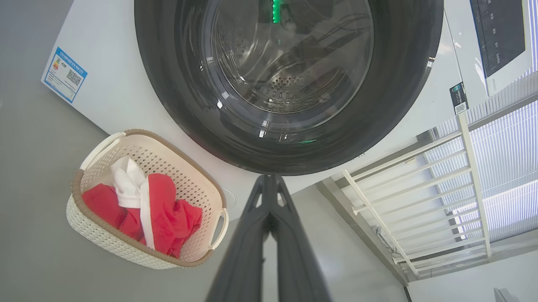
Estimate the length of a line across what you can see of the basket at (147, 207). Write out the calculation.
True size ≈ 24.0 cm
Endpoints: (116, 254), (183, 154)
Size in the image = √((183 − 116)² + (254 − 154)²) = 120 px
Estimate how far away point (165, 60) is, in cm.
35.6
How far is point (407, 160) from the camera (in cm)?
140.4
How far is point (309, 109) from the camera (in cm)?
44.7
